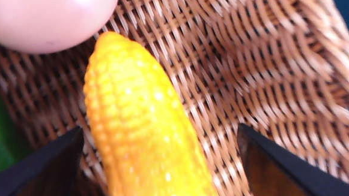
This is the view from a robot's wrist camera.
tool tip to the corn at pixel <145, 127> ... 19 mm
